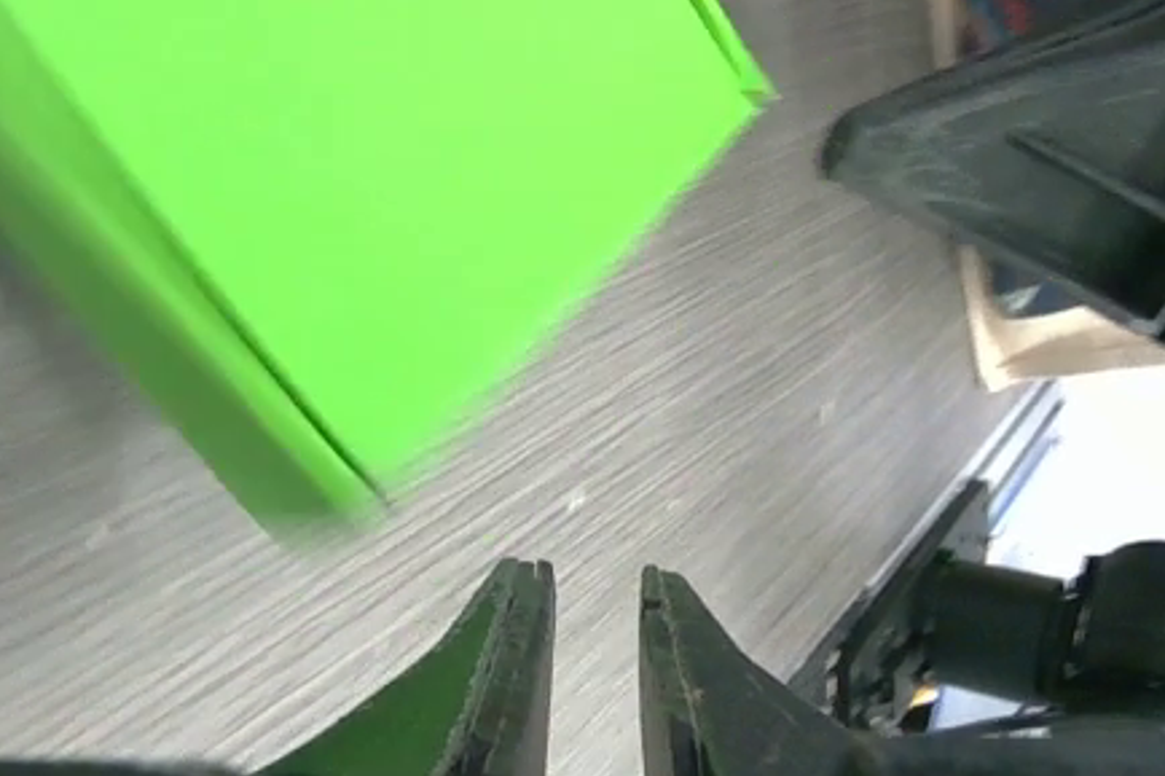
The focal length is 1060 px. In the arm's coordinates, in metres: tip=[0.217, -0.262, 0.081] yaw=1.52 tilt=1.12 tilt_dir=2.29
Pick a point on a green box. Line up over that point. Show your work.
Green box: at (323, 92)
Going straight down, the gripper lands at: (262, 512)
Error right in the picture ≈ -0.017 m (measured in the arm's xy plane; from this camera angle, the point appears right of the landing spot)
Error up in the picture ≈ 0.066 m
Picture right, in the arm's axes = (cos(yaw), sin(yaw)) = (cos(1.52), sin(1.52)) = (0.051, 0.999)
Picture up, in the arm's axes = (-sin(yaw), cos(yaw)) = (-0.999, 0.051)
Move = error right × picture right + error up × picture up = -0.017 × (0.051, 0.999) + 0.066 × (-0.999, 0.051) = (-0.067, -0.014) m
New position = tip + move = (0.217, -0.262) + (-0.067, -0.014) = (0.150, -0.276) m
Distance to move = √((-0.067)² + (-0.014)²) = 0.068 m
Lined up to begin with (within 0.02 m)? 0.068 ≥ 0.02, so no
